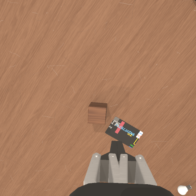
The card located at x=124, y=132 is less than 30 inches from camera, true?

Yes

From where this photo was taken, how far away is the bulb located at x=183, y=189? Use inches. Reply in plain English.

Its depth is about 14.8 inches.

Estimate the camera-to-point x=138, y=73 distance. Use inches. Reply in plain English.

13.3 inches.

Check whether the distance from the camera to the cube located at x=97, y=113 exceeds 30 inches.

No

